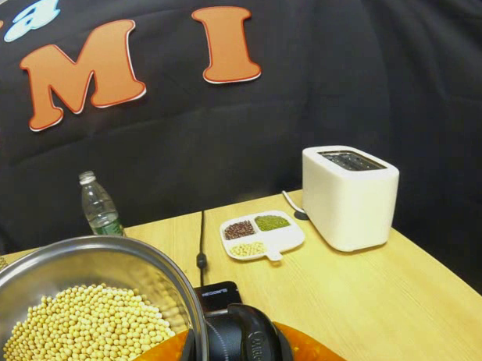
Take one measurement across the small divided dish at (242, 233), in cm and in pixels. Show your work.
True span: about 14.8 cm
Edge pixels: (224, 246), (301, 229)
Apparent span = sqrt((301 - 224)^2 + (246 - 229)^2) = 79 px
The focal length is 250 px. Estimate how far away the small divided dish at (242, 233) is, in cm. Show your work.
Depth = focal length * true span / apparent span = 250 * 14.8 / 79 = 46.8 cm
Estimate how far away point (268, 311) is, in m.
0.316
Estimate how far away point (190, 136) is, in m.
0.593
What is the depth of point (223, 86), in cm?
54.4
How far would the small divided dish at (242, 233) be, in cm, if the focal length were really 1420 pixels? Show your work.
Depth = focal length * true span / apparent span = 1420 * 14.8 / 79 = 266.0 cm
